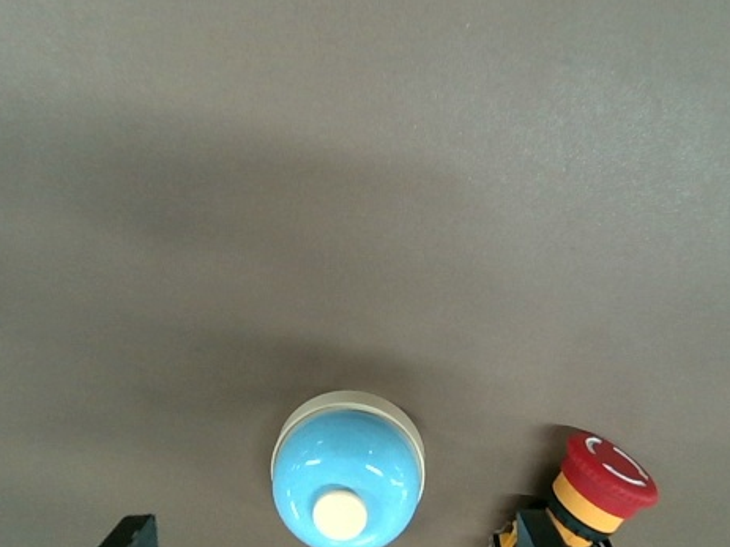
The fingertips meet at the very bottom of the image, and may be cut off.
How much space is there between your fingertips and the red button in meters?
0.114
